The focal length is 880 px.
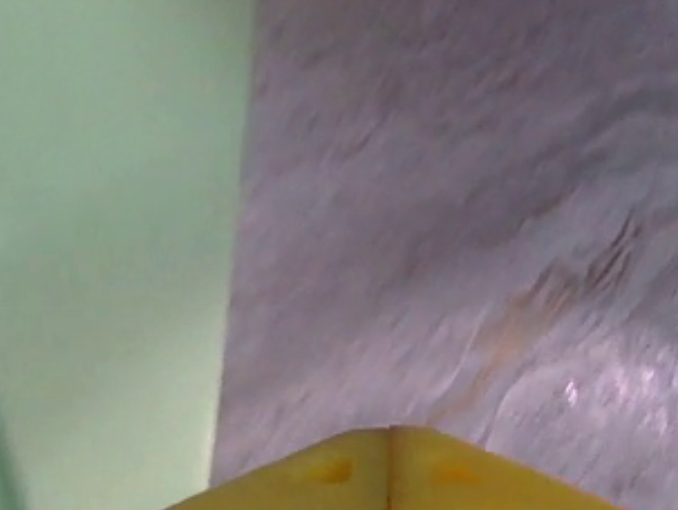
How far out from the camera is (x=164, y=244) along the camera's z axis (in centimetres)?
12.4

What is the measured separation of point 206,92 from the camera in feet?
0.402

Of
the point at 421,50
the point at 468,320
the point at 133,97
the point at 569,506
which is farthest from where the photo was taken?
the point at 468,320

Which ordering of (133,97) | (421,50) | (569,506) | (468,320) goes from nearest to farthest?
(569,506) → (133,97) → (421,50) → (468,320)

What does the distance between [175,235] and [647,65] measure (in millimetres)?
112

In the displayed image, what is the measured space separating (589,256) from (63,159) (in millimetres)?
113

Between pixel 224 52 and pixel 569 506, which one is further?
pixel 224 52

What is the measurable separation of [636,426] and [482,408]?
0.182 ft

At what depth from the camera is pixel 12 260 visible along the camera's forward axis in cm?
11.2

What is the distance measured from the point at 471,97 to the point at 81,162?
7.0 centimetres

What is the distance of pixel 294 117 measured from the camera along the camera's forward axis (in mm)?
132

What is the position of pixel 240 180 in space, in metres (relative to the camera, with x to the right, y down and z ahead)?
(-0.014, -0.011, 0.129)

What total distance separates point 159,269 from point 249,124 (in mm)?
24

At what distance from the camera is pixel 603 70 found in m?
0.174

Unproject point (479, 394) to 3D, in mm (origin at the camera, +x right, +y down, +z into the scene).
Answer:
(27, 26, 172)

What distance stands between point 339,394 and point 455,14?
0.067 m

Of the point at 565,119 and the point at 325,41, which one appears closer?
the point at 325,41

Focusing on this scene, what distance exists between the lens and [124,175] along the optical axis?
11.8cm

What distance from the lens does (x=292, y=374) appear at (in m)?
0.143

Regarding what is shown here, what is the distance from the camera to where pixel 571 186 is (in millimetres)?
175

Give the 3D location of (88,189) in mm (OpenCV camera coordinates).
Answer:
(-33, -9, 116)

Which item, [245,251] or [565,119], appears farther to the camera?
[565,119]

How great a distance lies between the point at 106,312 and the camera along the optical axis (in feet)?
0.399
